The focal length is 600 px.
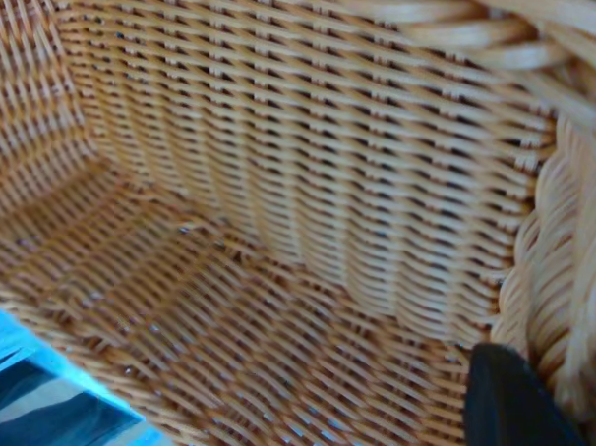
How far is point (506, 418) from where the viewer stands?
0.313 ft

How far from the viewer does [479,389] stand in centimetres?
11.4

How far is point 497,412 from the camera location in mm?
98

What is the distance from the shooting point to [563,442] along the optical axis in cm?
8.9
